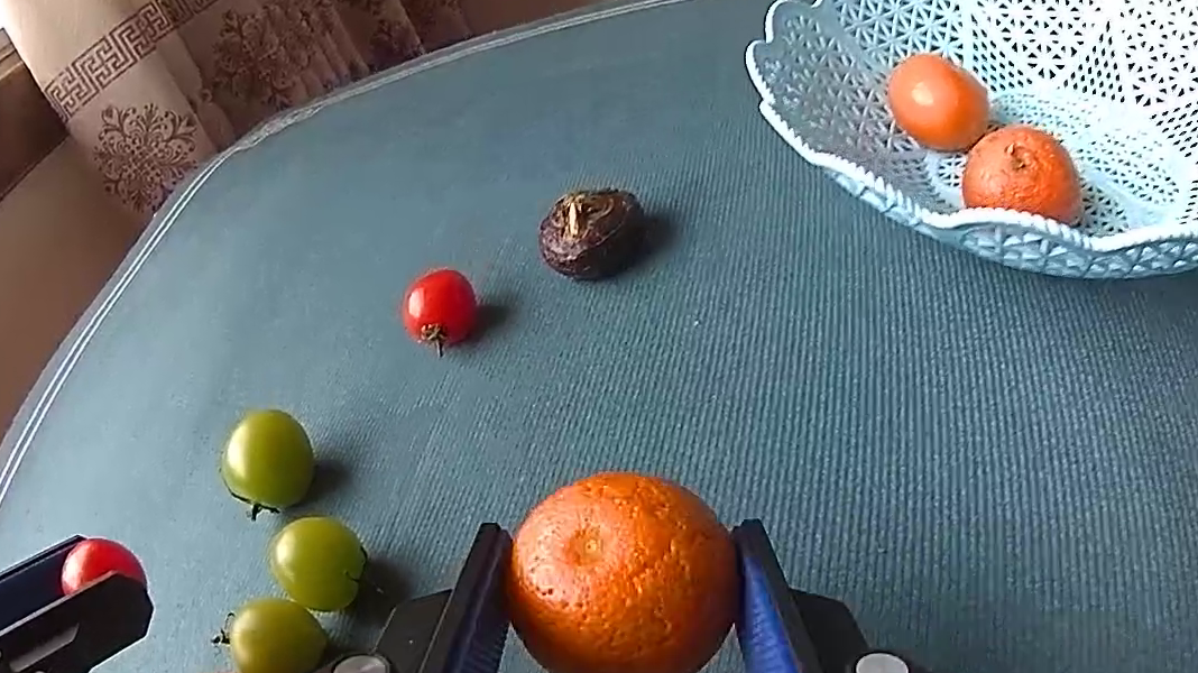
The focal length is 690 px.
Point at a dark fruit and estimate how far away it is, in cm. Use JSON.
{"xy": [591, 233], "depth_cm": 24.4}
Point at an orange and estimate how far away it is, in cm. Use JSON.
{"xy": [623, 581], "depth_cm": 10.1}
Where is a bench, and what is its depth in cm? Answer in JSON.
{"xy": [1021, 523], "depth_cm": 14.4}
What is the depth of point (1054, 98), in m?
0.232
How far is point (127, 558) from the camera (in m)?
0.142
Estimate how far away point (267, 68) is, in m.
0.723
